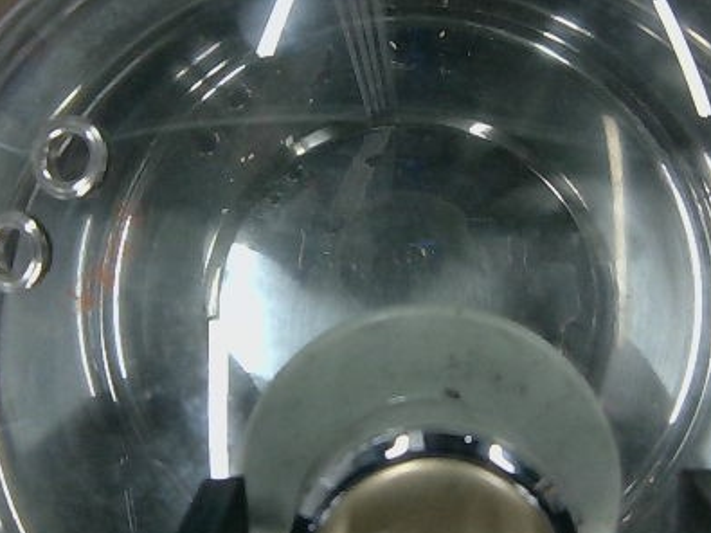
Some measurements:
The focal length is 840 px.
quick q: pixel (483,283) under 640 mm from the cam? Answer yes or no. yes
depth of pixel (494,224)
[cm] 26.3 cm from the camera.
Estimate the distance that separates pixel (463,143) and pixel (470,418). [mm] Estimated: 136 mm.
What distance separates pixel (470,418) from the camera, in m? Depth: 0.133 m.
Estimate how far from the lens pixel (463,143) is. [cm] Its depth is about 25.4 cm.
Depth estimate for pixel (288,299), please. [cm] It's about 26.6 cm away.
